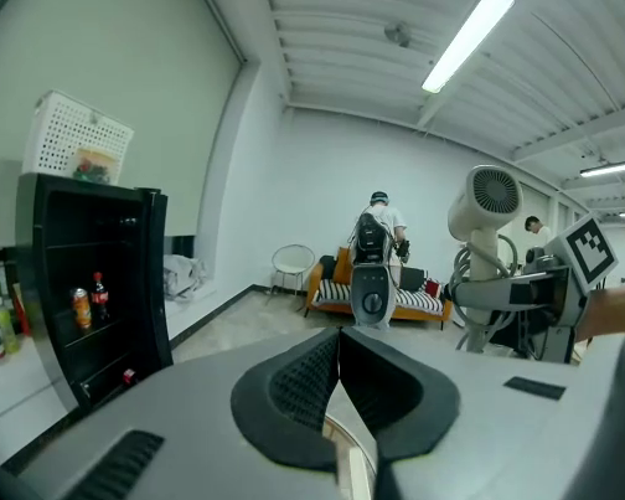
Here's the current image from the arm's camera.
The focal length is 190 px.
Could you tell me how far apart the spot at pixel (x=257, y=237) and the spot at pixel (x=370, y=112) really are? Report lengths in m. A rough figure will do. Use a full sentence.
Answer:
Measured in 3D, the distance from the spot at pixel (x=257, y=237) to the spot at pixel (x=370, y=112) is 2.4 metres.
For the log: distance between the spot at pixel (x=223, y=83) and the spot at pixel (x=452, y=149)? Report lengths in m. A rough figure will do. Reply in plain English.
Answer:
Straight-line distance, the spot at pixel (x=223, y=83) to the spot at pixel (x=452, y=149): 3.1 metres.
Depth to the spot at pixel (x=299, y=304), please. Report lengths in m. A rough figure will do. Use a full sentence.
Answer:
The z-distance from the camera to the spot at pixel (x=299, y=304) is 2.4 metres.
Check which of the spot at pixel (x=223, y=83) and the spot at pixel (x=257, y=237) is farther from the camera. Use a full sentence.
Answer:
Seen from the camera, of the spot at pixel (x=223, y=83) and the spot at pixel (x=257, y=237) the further one is the spot at pixel (x=257, y=237).
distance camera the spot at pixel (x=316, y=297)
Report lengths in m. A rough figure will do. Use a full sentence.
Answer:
Measured from the camera, the spot at pixel (x=316, y=297) is 1.9 metres away.
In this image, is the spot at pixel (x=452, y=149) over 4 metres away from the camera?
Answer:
no
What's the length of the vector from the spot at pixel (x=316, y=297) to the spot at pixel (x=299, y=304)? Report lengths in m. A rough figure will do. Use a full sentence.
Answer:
The segment joining the spot at pixel (x=316, y=297) and the spot at pixel (x=299, y=304) has a length of 0.5 metres.
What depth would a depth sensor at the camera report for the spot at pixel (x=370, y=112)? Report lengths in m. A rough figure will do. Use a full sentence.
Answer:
From where the picture was taken, the spot at pixel (x=370, y=112) is about 2.1 metres away.
